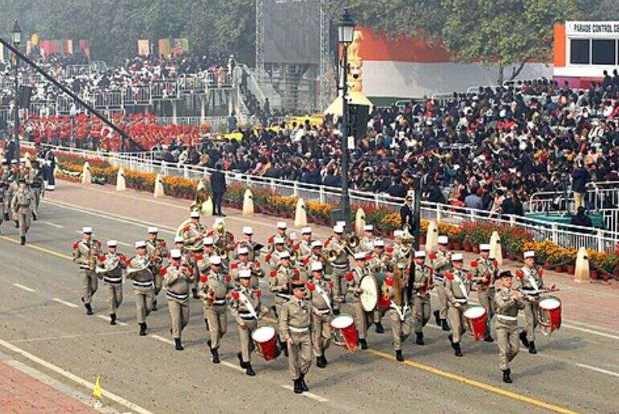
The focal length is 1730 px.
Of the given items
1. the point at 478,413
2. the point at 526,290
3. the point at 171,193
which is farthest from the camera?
the point at 171,193

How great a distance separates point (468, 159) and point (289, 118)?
1135 inches

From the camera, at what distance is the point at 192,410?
2423cm

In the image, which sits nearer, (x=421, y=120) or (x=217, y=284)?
(x=217, y=284)

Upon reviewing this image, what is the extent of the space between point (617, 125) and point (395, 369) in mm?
24684

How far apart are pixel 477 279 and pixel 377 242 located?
8.74 feet

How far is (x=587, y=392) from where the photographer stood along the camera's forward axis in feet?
83.4

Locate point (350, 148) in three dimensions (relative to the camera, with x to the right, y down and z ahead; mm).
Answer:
(945, -1339, 39562)

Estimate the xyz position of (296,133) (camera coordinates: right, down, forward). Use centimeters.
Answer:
(-46, -256, 6066)

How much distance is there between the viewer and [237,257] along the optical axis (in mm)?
29750

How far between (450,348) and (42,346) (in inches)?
270

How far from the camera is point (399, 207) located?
43219 millimetres

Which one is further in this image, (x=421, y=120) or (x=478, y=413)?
(x=421, y=120)

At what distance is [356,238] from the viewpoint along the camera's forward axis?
3281cm

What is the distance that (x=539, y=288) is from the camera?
28.3 metres

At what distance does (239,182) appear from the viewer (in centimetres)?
5075

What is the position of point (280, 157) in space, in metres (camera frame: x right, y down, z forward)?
(-0.89, -1.51, 52.62)

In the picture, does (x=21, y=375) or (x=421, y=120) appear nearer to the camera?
(x=21, y=375)

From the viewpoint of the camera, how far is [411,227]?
39.2 m

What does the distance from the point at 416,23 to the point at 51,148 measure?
20.0 m

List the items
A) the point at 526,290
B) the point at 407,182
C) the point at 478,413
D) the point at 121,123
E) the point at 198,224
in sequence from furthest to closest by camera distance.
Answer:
the point at 121,123, the point at 407,182, the point at 198,224, the point at 526,290, the point at 478,413

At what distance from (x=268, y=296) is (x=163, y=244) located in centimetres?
342

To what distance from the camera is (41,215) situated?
49188mm
